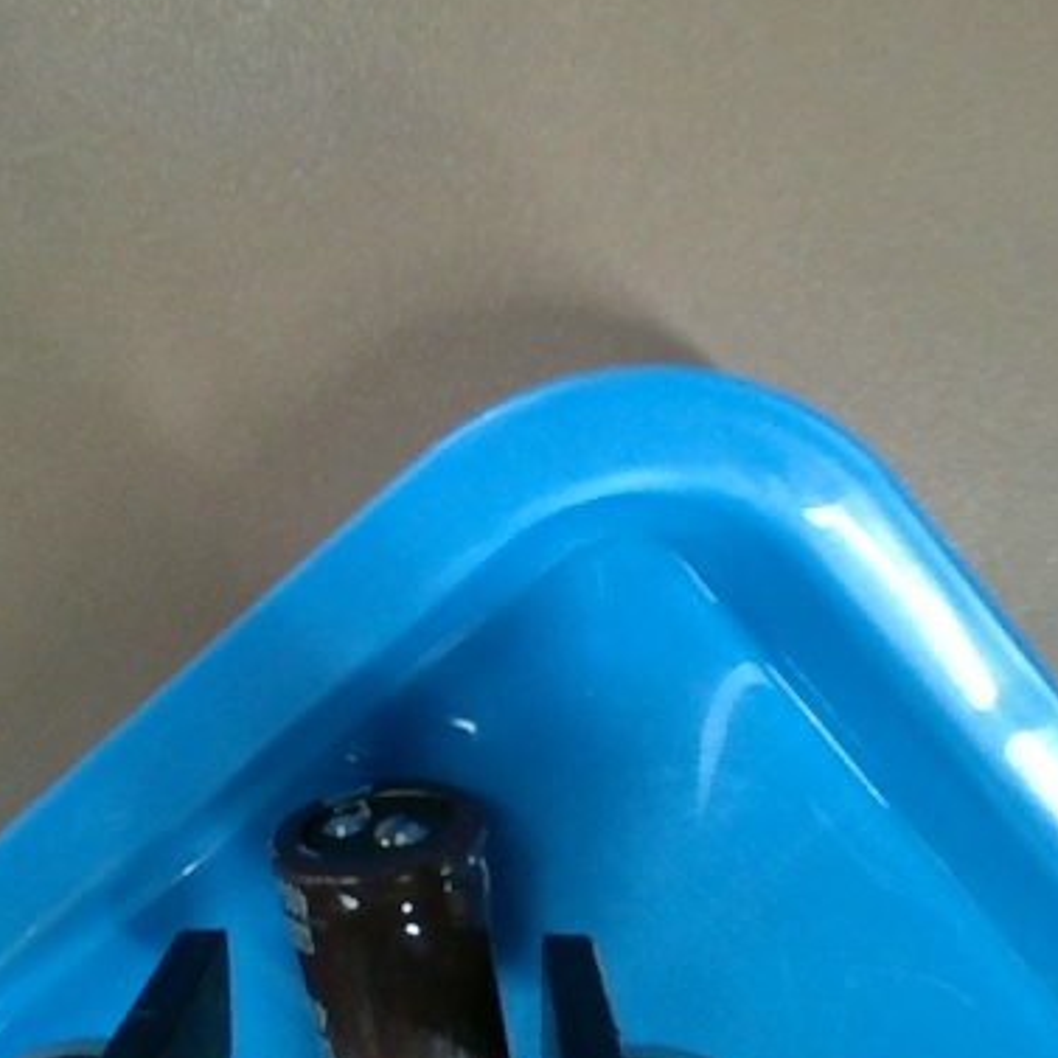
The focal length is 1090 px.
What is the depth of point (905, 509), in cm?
11.8
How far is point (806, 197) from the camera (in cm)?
13.9
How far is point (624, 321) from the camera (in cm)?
14.4
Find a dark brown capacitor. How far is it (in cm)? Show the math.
Pixel: (380, 865)
Edges: (324, 1043), (498, 1007)
Span in the image = sqrt((498 - 324)**2 + (1043 - 1007)**2) = 178 px
Real span ~ 2.3 cm
Depth = focal length * real span / span in the image = 1090 * 2.3 / 178 = 14.1 cm
